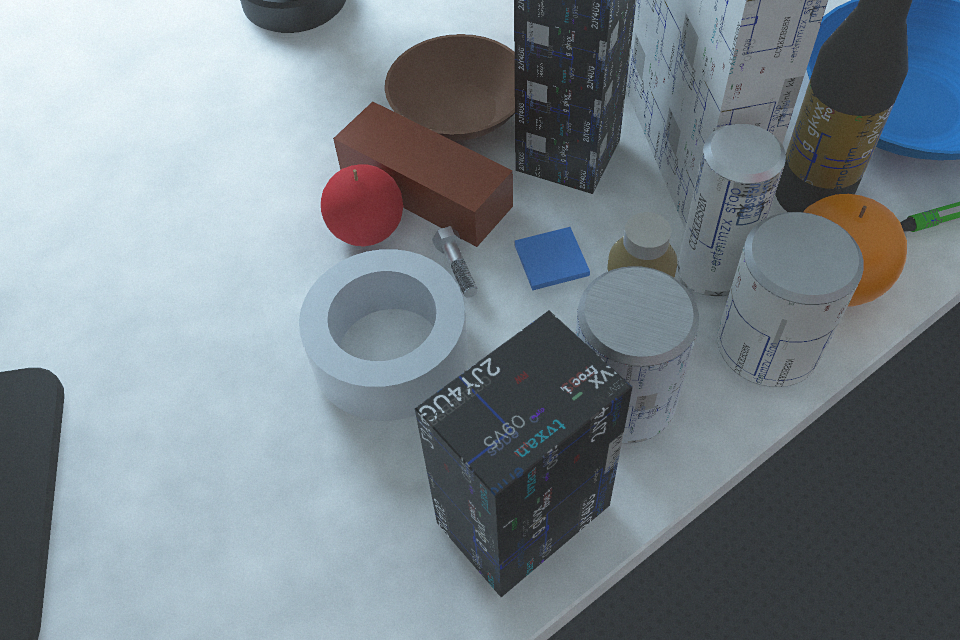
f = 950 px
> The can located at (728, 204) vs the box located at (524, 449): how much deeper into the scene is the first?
0.150 meters
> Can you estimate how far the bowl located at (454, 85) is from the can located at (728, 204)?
0.320 meters
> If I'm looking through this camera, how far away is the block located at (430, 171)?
0.744 meters
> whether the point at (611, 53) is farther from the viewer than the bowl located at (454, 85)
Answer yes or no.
no
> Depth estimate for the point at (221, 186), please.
0.801 meters
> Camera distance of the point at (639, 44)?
0.781 meters
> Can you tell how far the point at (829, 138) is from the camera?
0.685 meters
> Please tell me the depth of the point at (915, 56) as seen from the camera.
0.847 meters
